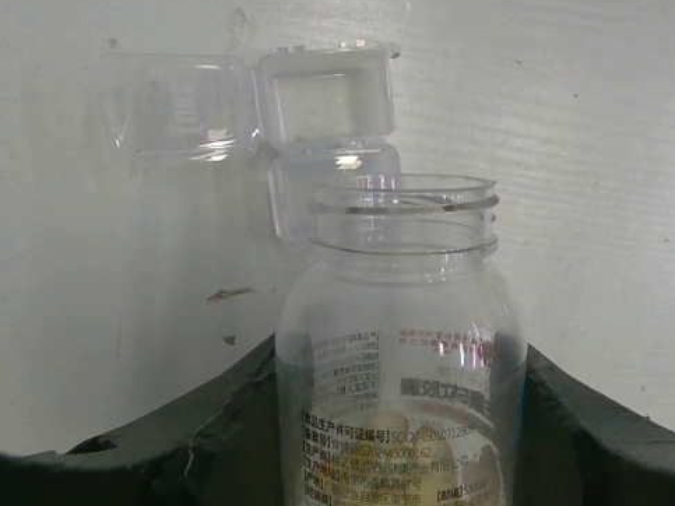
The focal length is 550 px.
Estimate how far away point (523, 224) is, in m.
0.200
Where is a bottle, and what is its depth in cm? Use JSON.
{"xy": [403, 347], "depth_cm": 9.1}
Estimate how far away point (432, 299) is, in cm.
9.2
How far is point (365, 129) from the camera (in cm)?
18.4
